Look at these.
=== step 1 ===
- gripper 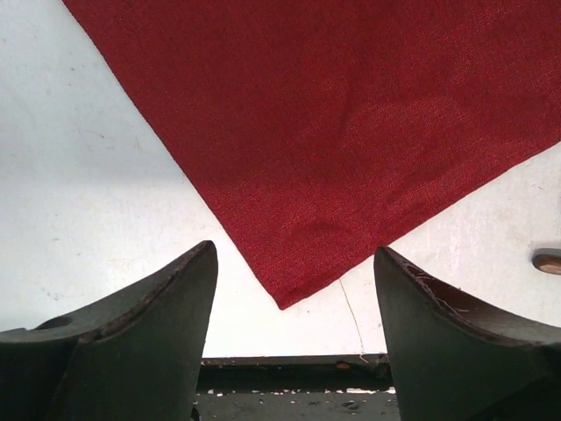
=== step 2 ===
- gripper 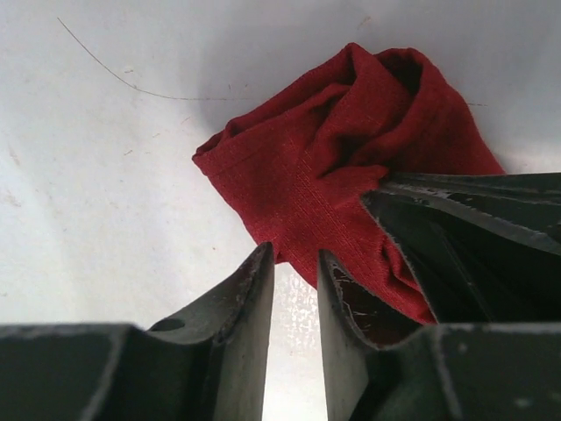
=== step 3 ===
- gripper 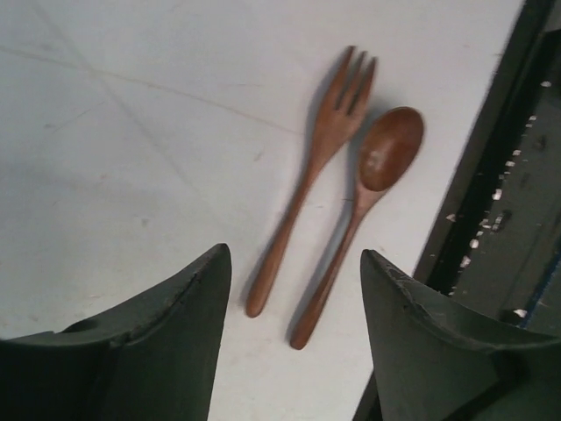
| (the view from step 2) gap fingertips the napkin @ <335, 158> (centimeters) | 4.2 |
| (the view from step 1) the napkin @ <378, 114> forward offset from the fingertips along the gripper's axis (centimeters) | 9.3 |
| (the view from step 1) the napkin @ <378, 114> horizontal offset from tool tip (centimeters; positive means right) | 4.8 |
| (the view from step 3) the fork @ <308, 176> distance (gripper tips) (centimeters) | 7.4 |
